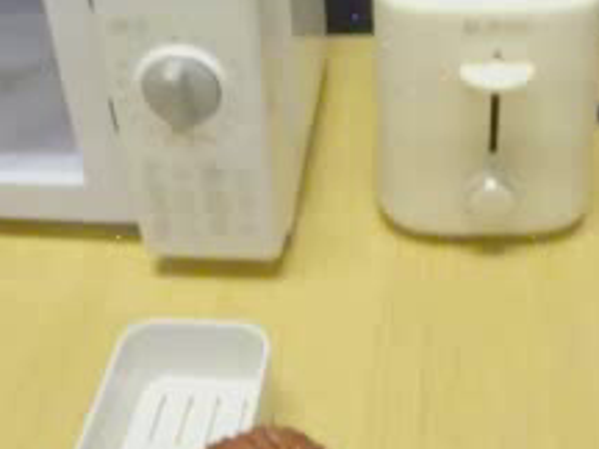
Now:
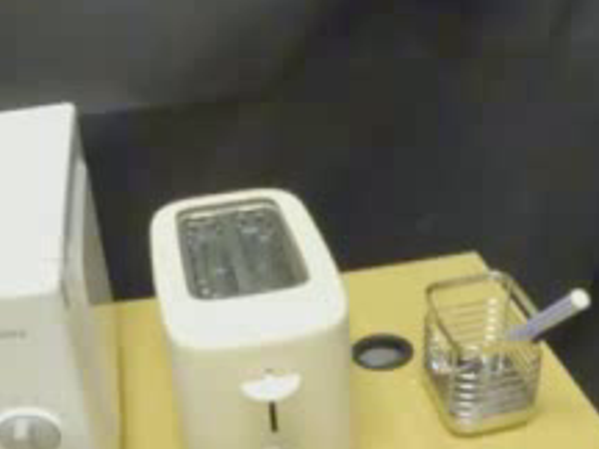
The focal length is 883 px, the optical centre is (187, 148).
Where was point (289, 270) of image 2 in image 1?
out of view
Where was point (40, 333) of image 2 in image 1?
out of view
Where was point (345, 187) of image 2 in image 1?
out of view
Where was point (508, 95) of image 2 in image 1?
out of view
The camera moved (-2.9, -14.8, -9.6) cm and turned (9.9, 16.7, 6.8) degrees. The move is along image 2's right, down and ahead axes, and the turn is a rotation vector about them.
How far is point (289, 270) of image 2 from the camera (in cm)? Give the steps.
Same point in image 1: out of view, so can't triangulate
Depth by eye ≈ 61.4 cm
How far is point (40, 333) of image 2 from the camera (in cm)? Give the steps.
Same point in image 1: out of view, so can't triangulate
Depth by eye ≈ 48.2 cm
